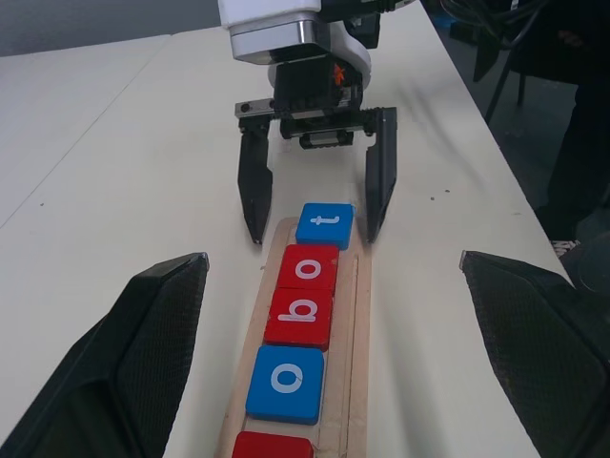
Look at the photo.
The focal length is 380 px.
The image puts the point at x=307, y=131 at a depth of 23.8 cm.
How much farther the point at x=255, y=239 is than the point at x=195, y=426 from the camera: 6.8 cm.
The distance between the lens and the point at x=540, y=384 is 7.1 cm.
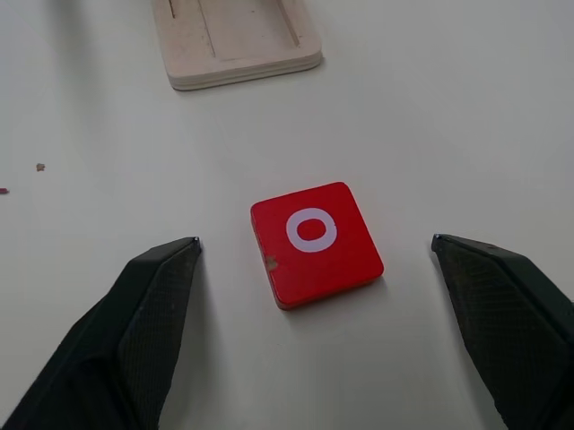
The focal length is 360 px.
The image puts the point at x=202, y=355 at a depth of 9.6 cm.
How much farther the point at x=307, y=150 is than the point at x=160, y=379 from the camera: 6.3 cm.
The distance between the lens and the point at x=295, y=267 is 9.8 cm.
